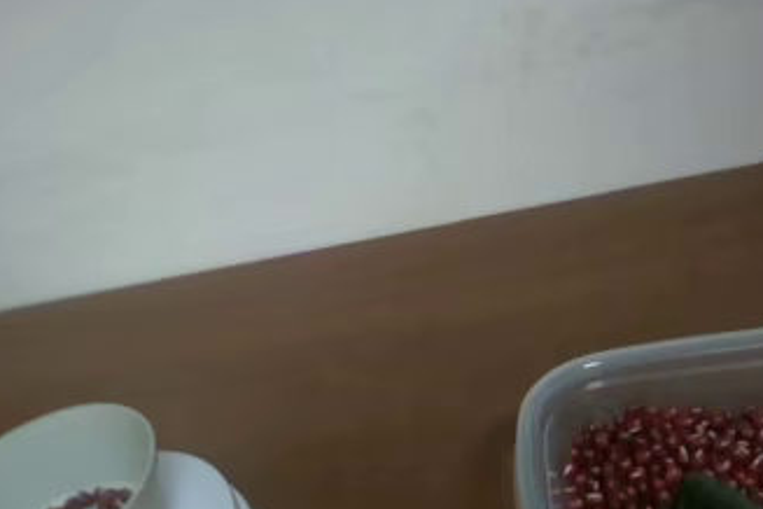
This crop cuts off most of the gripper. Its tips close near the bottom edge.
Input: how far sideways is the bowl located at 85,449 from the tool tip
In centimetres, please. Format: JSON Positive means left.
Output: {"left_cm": 11.4}
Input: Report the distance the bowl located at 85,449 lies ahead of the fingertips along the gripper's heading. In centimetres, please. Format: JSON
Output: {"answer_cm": 23.3}
